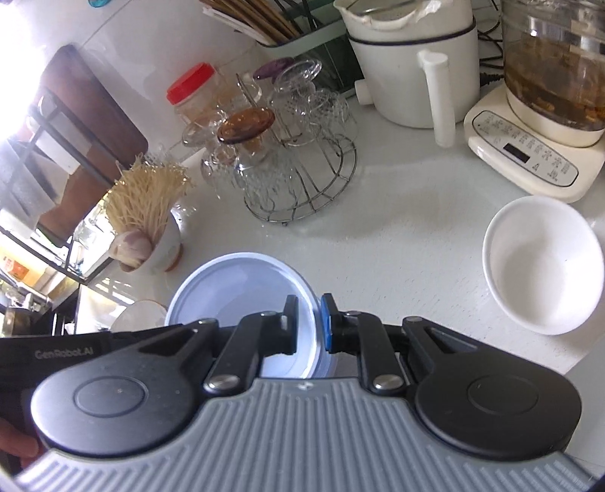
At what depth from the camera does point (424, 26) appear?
20.6 centimetres

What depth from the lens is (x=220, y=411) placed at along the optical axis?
0.148 feet

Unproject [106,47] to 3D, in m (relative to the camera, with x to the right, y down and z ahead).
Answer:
(-0.358, -0.332, 0.317)

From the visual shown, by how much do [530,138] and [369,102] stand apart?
23.5 cm

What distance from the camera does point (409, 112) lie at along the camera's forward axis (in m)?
0.316

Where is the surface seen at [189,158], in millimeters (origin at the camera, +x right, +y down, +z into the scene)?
(-253, -161, 549)

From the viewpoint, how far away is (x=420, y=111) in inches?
12.03

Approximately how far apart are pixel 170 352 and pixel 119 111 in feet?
1.645

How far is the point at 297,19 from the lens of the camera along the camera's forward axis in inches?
13.78

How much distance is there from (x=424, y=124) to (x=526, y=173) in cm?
15.6

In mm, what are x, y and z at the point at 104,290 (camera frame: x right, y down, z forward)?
(-412, 117, 453)

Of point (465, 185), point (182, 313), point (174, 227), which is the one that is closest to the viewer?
point (182, 313)

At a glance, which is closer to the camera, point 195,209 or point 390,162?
point 390,162

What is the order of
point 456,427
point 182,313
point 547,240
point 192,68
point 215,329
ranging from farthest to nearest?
1. point 192,68
2. point 547,240
3. point 182,313
4. point 215,329
5. point 456,427

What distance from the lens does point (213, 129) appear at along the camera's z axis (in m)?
0.286

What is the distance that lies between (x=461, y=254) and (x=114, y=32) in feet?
2.018

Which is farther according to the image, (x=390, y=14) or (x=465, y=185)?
(x=465, y=185)

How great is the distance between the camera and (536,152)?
0.210 meters

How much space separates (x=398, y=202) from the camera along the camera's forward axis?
0.295 m

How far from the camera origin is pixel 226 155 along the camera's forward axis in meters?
0.296

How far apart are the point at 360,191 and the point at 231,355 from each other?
281 millimetres

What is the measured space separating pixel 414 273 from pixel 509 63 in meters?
0.262

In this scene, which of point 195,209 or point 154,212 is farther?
point 195,209
